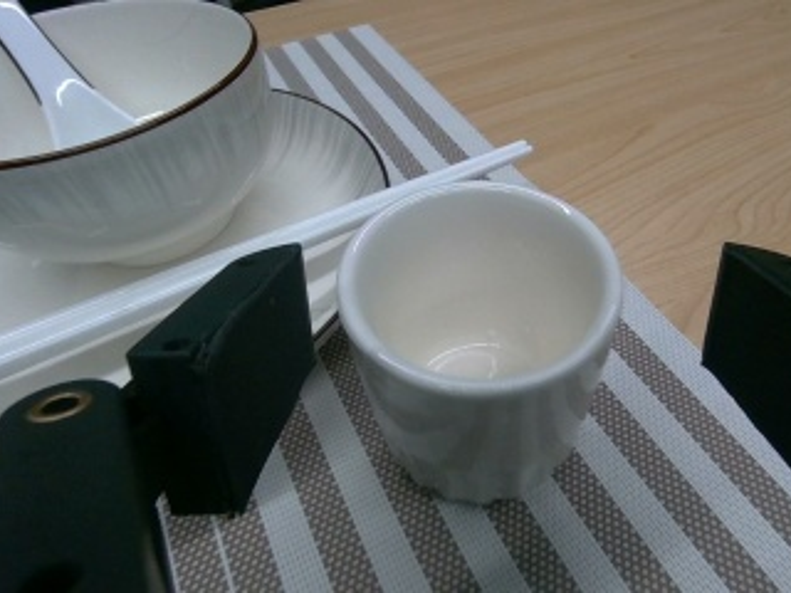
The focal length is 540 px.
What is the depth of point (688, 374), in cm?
18.3
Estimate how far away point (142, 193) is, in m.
0.154
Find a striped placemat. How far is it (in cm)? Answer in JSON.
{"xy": [671, 510], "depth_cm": 15.4}
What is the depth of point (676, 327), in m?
0.196
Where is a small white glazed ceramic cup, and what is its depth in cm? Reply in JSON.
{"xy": [483, 277], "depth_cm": 16.1}
